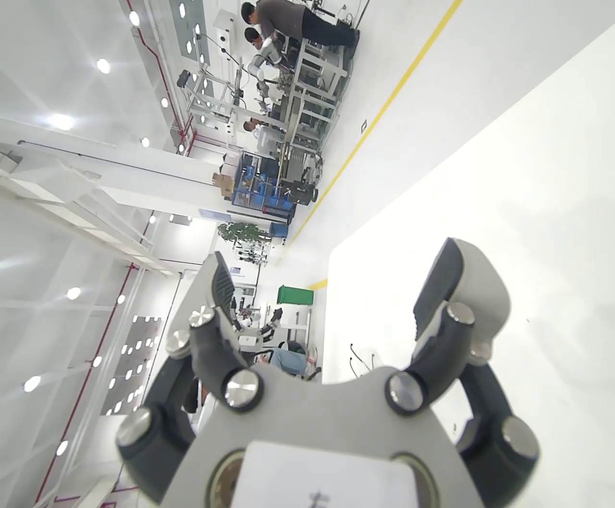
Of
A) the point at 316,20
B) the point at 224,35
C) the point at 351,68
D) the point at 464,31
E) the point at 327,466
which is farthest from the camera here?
the point at 224,35

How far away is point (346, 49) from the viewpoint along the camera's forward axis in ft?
10.41

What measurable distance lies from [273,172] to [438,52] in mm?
4015

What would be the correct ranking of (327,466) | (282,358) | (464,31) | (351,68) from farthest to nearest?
(351,68), (282,358), (464,31), (327,466)

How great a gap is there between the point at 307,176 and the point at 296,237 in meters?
1.39

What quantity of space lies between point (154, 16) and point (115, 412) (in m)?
8.95

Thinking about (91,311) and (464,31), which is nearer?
(464,31)

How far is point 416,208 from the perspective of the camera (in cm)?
41.1

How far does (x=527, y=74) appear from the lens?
2.971ft

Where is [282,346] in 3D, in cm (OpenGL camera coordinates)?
(-62.3, -155.3, -303.6)

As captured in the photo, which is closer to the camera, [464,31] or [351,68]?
[464,31]

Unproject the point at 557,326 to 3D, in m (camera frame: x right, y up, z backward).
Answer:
(0.213, -0.082, -0.197)

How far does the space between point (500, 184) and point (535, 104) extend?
92mm

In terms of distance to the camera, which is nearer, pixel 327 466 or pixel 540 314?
pixel 327 466

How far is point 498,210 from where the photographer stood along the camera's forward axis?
0.871 feet

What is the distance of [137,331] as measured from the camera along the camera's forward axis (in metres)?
5.72

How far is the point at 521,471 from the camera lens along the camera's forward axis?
5.2cm

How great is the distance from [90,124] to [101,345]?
5.07m

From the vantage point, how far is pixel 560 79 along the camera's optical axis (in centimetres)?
22.8

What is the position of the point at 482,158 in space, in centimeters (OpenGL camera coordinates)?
(21.9, 11.0, -30.0)

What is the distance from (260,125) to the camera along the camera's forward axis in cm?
441.1

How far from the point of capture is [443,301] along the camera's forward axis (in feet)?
0.26

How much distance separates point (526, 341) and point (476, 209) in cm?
16.2
